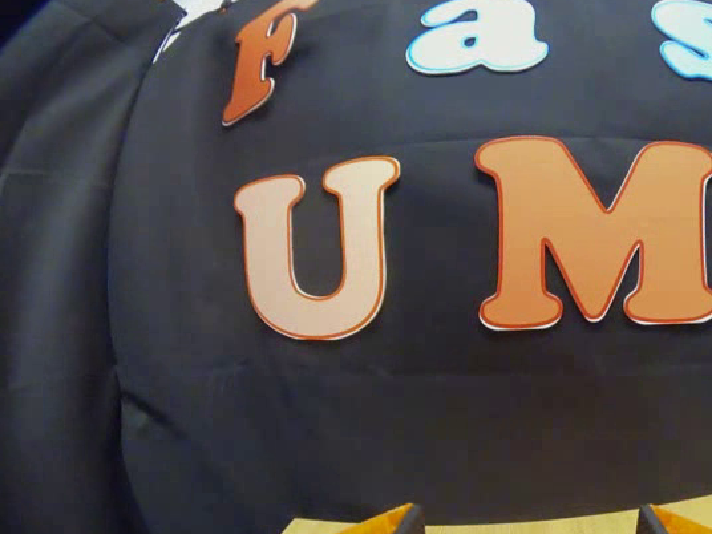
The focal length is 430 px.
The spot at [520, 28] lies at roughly 613 millimetres from the camera.
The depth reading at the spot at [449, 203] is 635 millimetres.
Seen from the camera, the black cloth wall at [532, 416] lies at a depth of 577 millimetres.
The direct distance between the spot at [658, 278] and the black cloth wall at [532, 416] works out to 320 millimetres.
